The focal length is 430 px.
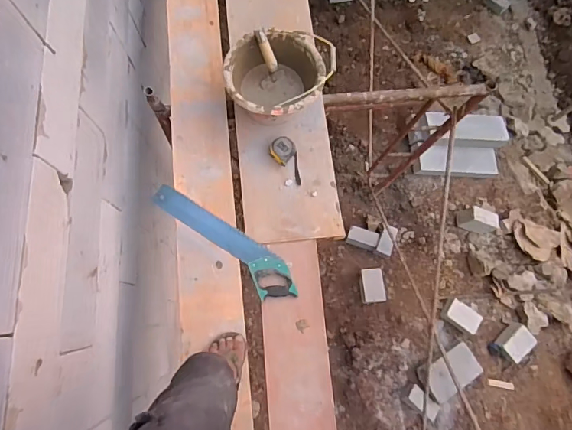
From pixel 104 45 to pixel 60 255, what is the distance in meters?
0.646

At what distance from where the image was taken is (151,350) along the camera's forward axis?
1.715m

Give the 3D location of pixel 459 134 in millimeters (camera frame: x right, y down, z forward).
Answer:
(1093, -513, 2726)

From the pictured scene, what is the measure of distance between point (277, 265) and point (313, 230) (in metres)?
0.146

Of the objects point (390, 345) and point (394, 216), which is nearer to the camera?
point (390, 345)

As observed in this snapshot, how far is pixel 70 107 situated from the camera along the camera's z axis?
0.984 meters

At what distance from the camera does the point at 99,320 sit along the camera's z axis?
3.754 ft

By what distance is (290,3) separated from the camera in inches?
54.86

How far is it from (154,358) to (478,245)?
1.876m

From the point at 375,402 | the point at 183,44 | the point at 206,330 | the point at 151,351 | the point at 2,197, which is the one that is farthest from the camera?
the point at 375,402

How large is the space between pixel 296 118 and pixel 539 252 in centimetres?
198.9

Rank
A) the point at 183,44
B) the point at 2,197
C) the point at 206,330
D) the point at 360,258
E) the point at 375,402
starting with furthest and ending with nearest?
the point at 360,258, the point at 375,402, the point at 183,44, the point at 206,330, the point at 2,197

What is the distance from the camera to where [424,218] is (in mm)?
2650

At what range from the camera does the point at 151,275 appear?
1766mm

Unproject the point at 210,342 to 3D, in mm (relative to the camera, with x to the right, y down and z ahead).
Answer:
(-197, 328, 1159)

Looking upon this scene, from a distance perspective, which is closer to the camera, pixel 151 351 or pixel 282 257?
pixel 282 257

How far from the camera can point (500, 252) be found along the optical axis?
8.472ft

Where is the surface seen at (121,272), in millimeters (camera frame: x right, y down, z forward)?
(-503, 174, 1329)

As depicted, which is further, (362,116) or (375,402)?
(362,116)

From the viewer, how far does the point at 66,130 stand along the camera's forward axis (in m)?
0.966

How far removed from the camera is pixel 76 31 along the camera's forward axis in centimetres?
101.4

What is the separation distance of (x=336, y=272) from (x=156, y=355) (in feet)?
4.062

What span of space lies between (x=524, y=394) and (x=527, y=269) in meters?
0.655
